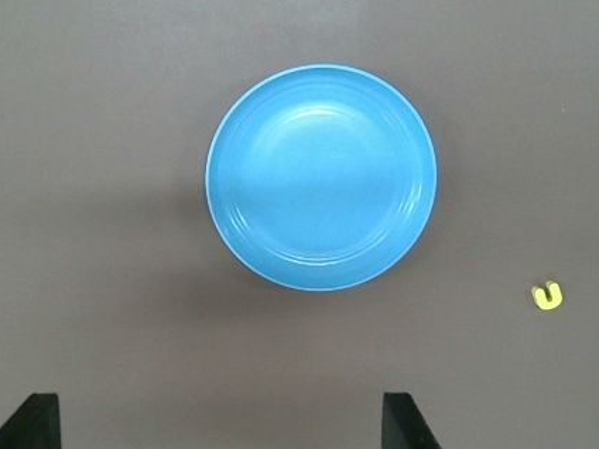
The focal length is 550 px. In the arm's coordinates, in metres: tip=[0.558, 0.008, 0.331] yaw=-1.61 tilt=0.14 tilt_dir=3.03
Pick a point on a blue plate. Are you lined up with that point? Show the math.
Blue plate: pixel (319, 178)
Where the gripper would land: (249, 184)
Error right in the image ~ 0.063 m
Error up in the image ~ 0.002 m
Image right, in the arm's axes = (cos(yaw), sin(yaw)) = (cos(-1.61), sin(-1.61)) = (-0.039, -0.999)
Image up, in the arm's axes = (-sin(yaw), cos(yaw)) = (0.999, -0.039)
Move = error right * image right + error up * image up = 0.063 * (-0.039, -0.999) + 0.002 * (0.999, -0.039) = (0.000, -0.063) m
Goal = tip + move = (0.558, 0.008) + (0.000, -0.063) = (0.558, -0.055) m
Distance to move = sqrt(0.000**2 + (-0.063)**2) = 0.063 m
Lined up (within 0.02 m)? 0.063 >= 0.02, so no
